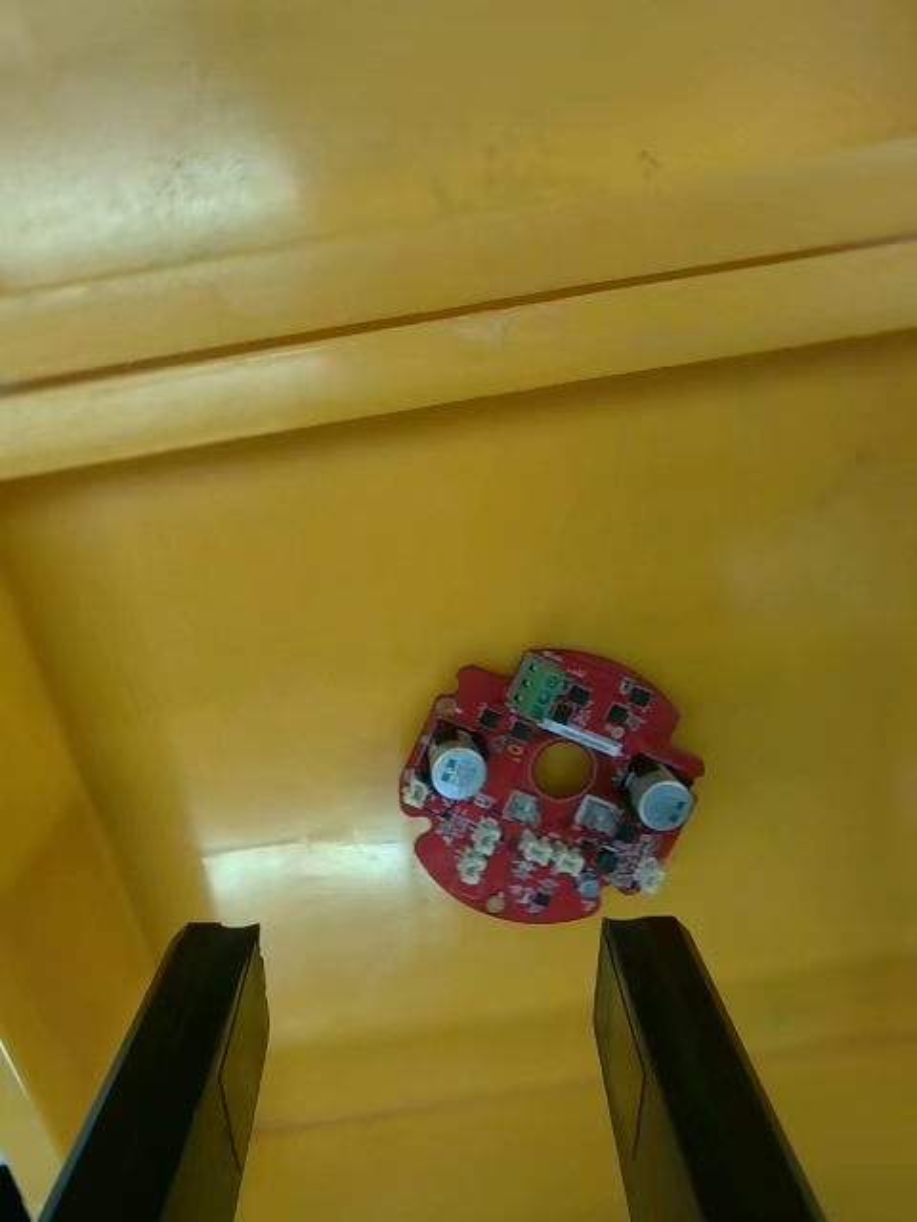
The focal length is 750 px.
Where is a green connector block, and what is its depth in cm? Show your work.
Pixel: (535, 684)
Endpoints: (523, 717), (548, 663)
Size in pixels = sqrt((548 - 523)^2 + (717 - 663)^2) = 60 px
Physical size ≈ 1.7 cm
Distance from the camera = focal length * physical size / size in pixels = 750 * 1.7 / 60 = 21.2 cm
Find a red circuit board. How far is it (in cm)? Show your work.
Pixel: (535, 860)
Endpoints: (494, 914), (601, 659)
Size in pixels = sqrt((601 - 494)^2 + (914 - 659)^2) = 277 px
Physical size ≈ 8.9 cm
Distance from the camera = focal length * physical size / size in pixels = 750 * 8.9 / 277 = 24.1 cm
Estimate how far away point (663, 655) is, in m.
0.228
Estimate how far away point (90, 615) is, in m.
0.220
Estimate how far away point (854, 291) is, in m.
0.135
